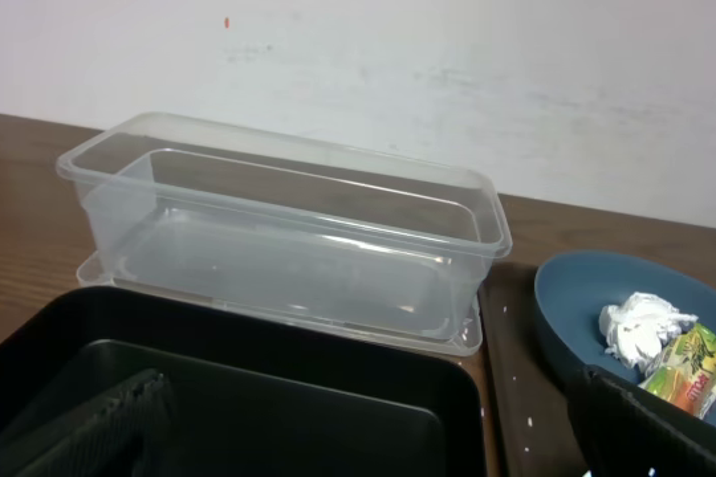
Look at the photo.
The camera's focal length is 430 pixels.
Question: is the robot's gripper to the right of the white tissue?
A. No
B. Yes
Answer: A. No

Question: In the picture, is the black tray near (306,403) further left or further right than the bowl near (586,280)?
A. left
B. right
Answer: A. left

Question: in the picture, is the white tissue down or up relative to the black tray near (306,403)?
A. down
B. up
Answer: B. up

Question: Considering only the vertical axis of the image, is the bowl near (586,280) down or up from the black tray near (306,403)?
A. down
B. up
Answer: B. up

Question: Is 0.2 m forward too far, in the sense that the gripper's fingertips would go past the black tray near (306,403)?
A. No
B. Yes
Answer: B. Yes

